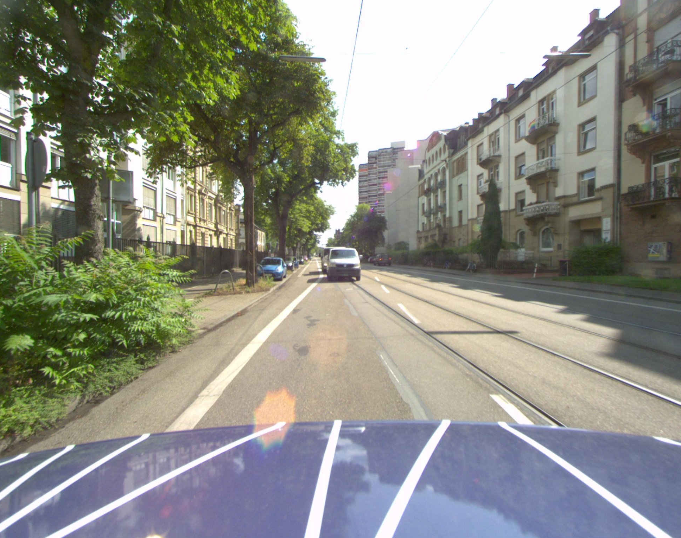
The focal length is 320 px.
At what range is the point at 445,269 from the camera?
32.6 meters

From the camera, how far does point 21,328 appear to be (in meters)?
3.31

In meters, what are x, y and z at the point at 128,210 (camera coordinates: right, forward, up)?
(-4.26, 6.39, 1.18)

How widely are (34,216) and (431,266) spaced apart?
108 feet

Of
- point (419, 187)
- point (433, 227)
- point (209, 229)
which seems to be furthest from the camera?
point (419, 187)

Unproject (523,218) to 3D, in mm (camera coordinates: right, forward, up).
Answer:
(16959, 29708, 4695)

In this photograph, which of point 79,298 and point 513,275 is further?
point 513,275

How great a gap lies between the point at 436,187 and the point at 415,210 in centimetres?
1526

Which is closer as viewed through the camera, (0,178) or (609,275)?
(0,178)

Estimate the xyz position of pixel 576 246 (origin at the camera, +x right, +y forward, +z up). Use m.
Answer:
(17.51, 23.90, 1.69)

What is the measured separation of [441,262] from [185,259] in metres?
29.2

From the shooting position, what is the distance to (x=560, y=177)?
80.6 ft

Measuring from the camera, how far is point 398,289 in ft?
49.4

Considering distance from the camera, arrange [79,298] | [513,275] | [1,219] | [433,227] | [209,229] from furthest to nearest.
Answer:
1. [433,227]
2. [209,229]
3. [513,275]
4. [1,219]
5. [79,298]

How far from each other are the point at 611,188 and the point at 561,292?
36.7 feet

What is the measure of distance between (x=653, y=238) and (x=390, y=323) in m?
19.9

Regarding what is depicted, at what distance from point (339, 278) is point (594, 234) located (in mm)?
20194

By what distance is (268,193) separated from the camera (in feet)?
75.7

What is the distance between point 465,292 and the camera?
13978 millimetres

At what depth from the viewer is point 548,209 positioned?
24.5 meters

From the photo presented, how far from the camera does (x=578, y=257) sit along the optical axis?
64.5 feet

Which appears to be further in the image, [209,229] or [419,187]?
[419,187]

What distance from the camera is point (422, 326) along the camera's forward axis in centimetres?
722
